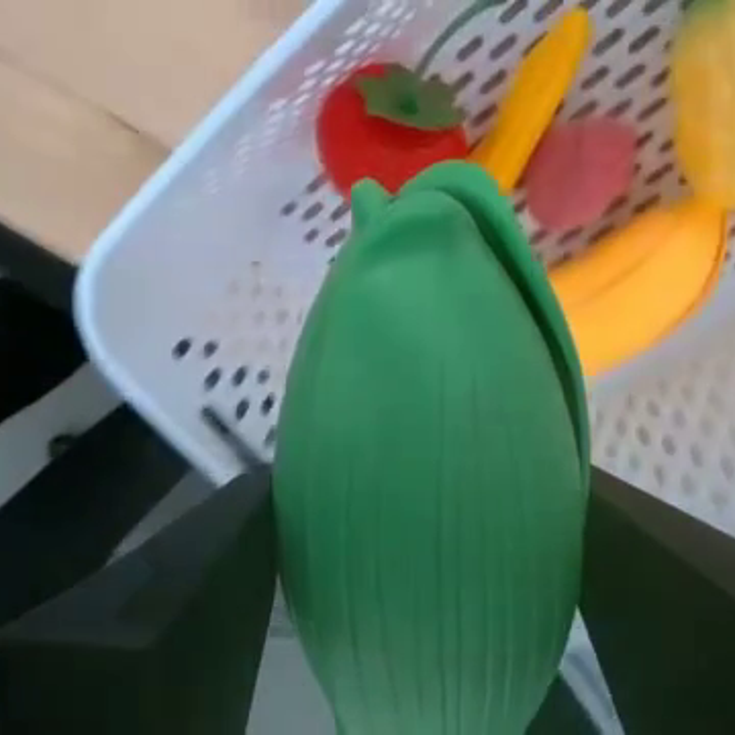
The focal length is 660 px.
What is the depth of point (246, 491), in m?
0.093
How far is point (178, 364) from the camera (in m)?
0.160
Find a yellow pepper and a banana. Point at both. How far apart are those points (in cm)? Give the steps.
Yellow pepper: pixel (546, 72), depth ≈ 16.9 cm
Banana: pixel (638, 284), depth ≈ 18.2 cm
Offset across the image ≈ 6.0 cm
Depth offset = 18.2 - 16.9 = 1.3 cm
Total distance = sqrt(offset across the image^2 + depth offset^2) = sqrt(6.0^2 + 1.3^2) = 6.1 cm
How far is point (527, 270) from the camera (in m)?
0.081
